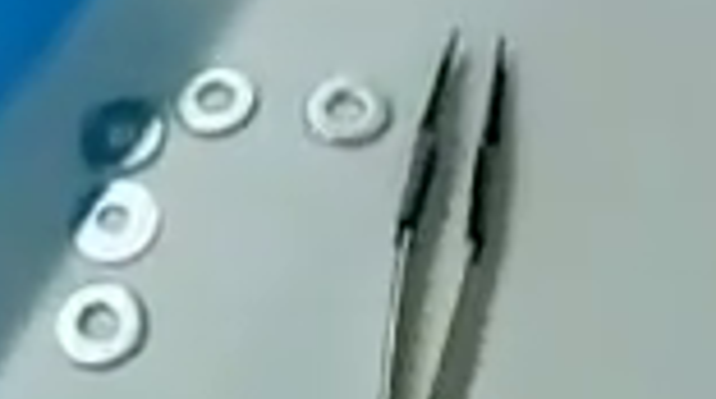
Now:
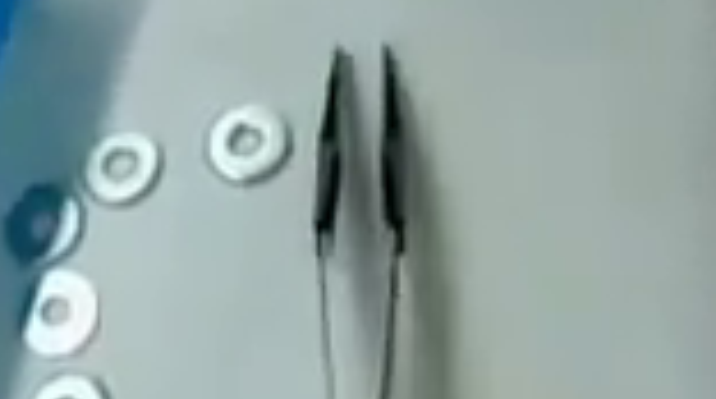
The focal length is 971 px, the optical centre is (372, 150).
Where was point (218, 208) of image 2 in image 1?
[303, 162]
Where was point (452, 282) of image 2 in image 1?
[520, 287]
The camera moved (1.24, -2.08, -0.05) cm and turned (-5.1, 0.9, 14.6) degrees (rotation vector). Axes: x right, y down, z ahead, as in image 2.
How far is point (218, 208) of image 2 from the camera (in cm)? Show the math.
In image 1: (303, 162)
Lens distortion: small
Without the rotation = (303, 162) rotated by (5.1, -0.9, -14.6) degrees = (282, 95)
Parallax in y = 95 - 208 = -113 px
Pixels from centre = 95 - 150 = -55 px
Depth = (focal length * move down - pixels from centre * move ahead) / parallax = (971 * (-2.08) - (-55) * (-0.05)) / (-113) = (-2019.68 - 2.75) / (-113) = -2022.43 / (-113) = 17.9 cm
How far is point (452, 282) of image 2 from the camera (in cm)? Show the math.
In image 1: (520, 287)
Lens distortion: small
Without the rotation = (520, 287) rotated by (5.1, -0.9, -14.6) degrees = (522, 161)
Parallax in y = 161 - 282 = -121 px
Pixels from centre = 161 - 150 = 11 px
Depth = (focal length * move down - pixels from centre * move ahead) / parallax = (971 * (-2.08) - 11 * (-0.05)) / (-121) = (-2019.68 - (-0.55)) / (-121) = -2019.13 / (-121) = 16.7 cm
